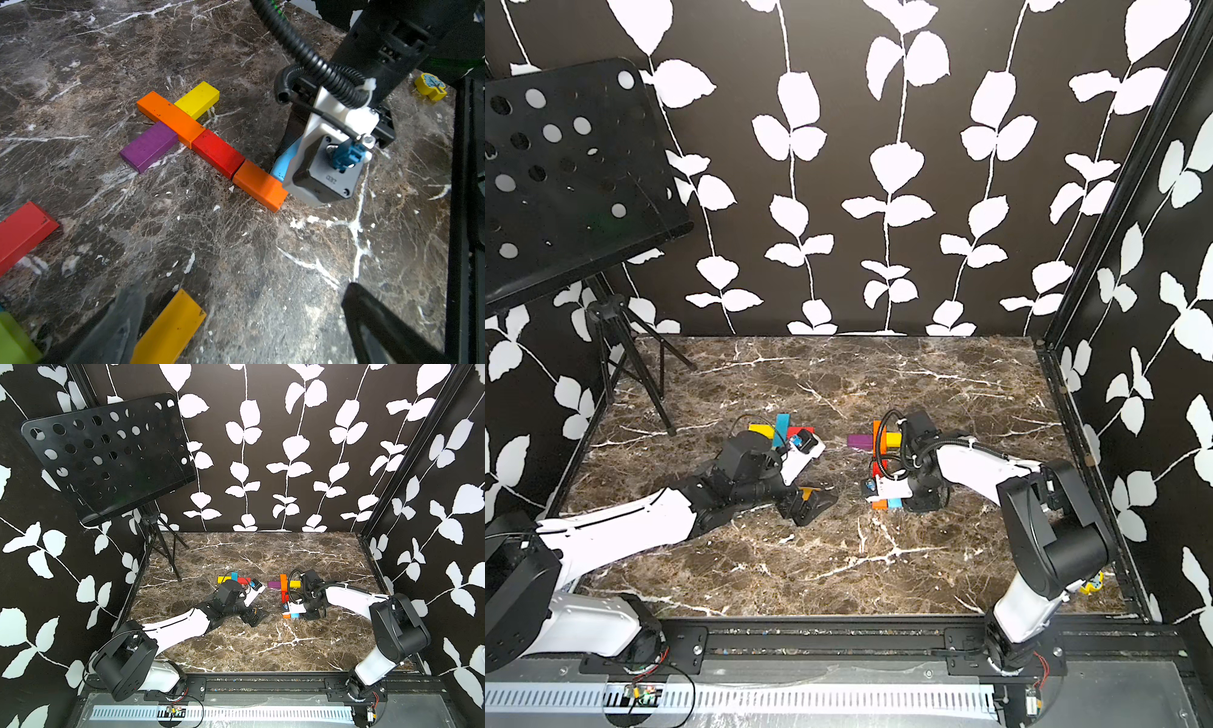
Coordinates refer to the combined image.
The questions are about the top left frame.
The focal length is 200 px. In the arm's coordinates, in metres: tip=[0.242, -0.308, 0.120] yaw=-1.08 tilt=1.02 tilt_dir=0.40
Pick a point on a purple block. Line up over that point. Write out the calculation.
Purple block: pixel (148, 146)
Going straight down, the gripper lands at: (221, 299)
Offset right in the picture ≈ -0.090 m
Offset up in the picture ≈ 0.140 m
Picture right, in the arm's axes = (cos(yaw), sin(yaw)) = (cos(-1.08), sin(-1.08)) = (0.471, -0.882)
Picture up, in the arm's axes = (-sin(yaw), cos(yaw)) = (0.882, 0.471)
Move = offset right * picture right + offset up * picture up = -0.090 * (0.471, -0.882) + 0.140 * (0.882, 0.471) = (0.081, 0.145) m
Target = tip + move = (0.242, -0.308) + (0.081, 0.145) = (0.323, -0.163) m
Distance to move = sqrt(0.081^2 + 0.145^2) = 0.166 m
Already lined up (within 0.02 m)? 0.166 >= 0.02, so no
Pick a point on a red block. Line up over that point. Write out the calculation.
Red block: pixel (218, 154)
Going straight down, the gripper lands at: (221, 299)
Offset right in the picture ≈ -0.012 m
Offset up in the picture ≈ 0.139 m
Picture right, in the arm's axes = (cos(yaw), sin(yaw)) = (cos(-1.08), sin(-1.08)) = (0.471, -0.882)
Picture up, in the arm's axes = (-sin(yaw), cos(yaw)) = (0.882, 0.471)
Move = offset right * picture right + offset up * picture up = -0.012 * (0.471, -0.882) + 0.139 * (0.882, 0.471) = (0.117, 0.076) m
Target = tip + move = (0.242, -0.308) + (0.117, 0.076) = (0.359, -0.232) m
Distance to move = sqrt(0.117^2 + 0.076^2) = 0.140 m
Already lined up (within 0.02 m)? 0.140 >= 0.02, so no
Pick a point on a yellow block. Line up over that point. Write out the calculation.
Yellow block: pixel (197, 99)
Going straight down, the gripper lands at: (221, 299)
Offset right in the picture ≈ -0.044 m
Offset up in the picture ≈ 0.217 m
Picture right, in the arm's axes = (cos(yaw), sin(yaw)) = (cos(-1.08), sin(-1.08)) = (0.471, -0.882)
Picture up, in the arm's axes = (-sin(yaw), cos(yaw)) = (0.882, 0.471)
Move = offset right * picture right + offset up * picture up = -0.044 * (0.471, -0.882) + 0.217 * (0.882, 0.471) = (0.171, 0.141) m
Target = tip + move = (0.242, -0.308) + (0.171, 0.141) = (0.413, -0.167) m
Distance to move = sqrt(0.171^2 + 0.141^2) = 0.222 m
Already lined up (within 0.02 m)? 0.222 >= 0.02, so no
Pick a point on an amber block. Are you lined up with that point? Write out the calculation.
Amber block: pixel (171, 327)
Going straight down, the gripper lands at: (221, 299)
Offset right in the picture ≈ -0.040 m
Offset up in the picture ≈ -0.018 m
Picture right, in the arm's axes = (cos(yaw), sin(yaw)) = (cos(-1.08), sin(-1.08)) = (0.471, -0.882)
Picture up, in the arm's axes = (-sin(yaw), cos(yaw)) = (0.882, 0.471)
Move = offset right * picture right + offset up * picture up = -0.040 * (0.471, -0.882) + (-0.018) * (0.882, 0.471) = (-0.035, 0.027) m
Target = tip + move = (0.242, -0.308) + (-0.035, 0.027) = (0.207, -0.281) m
Distance to move = sqrt((-0.035)^2 + 0.027^2) = 0.044 m
Lined up (within 0.02 m)? 0.044 >= 0.02, so no
